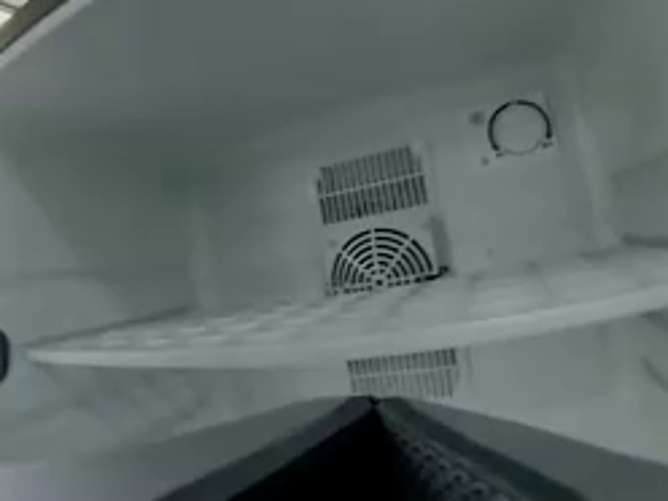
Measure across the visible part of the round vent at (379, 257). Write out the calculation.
Actual size ≈ 7.6 cm
Endpoints: (331, 265), (427, 251)
Size in the image = √((427 − 331)² + (265 − 251)²) = 97 px
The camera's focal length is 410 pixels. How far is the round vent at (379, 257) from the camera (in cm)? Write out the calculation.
Distance from the camera = focal length × actual size ÷ size in the image = 410 × 7.6 ÷ 97 = 32.1 cm
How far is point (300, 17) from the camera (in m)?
0.191
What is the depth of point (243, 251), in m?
0.345
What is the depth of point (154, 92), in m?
0.230
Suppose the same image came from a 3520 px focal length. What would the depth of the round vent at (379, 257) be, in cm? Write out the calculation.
Distance from the camera = focal length × actual size ÷ size in the image = 3520 × 7.6 ÷ 97 = 275.8 cm
